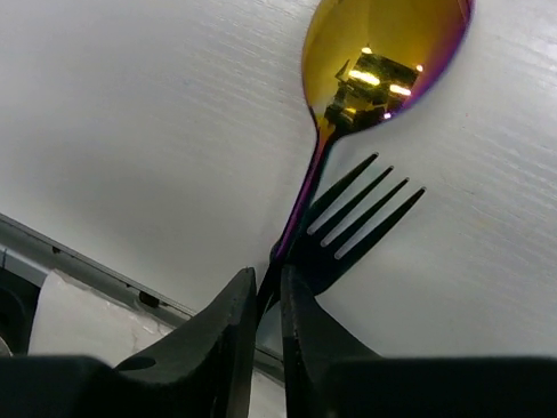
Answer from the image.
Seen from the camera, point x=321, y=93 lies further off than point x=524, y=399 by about 3.7 inches.
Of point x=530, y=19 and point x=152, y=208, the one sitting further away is point x=152, y=208.
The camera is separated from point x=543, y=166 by 4.9 inches.
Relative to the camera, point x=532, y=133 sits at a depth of 4.9 inches.
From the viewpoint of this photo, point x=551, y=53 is 4.6 inches away.
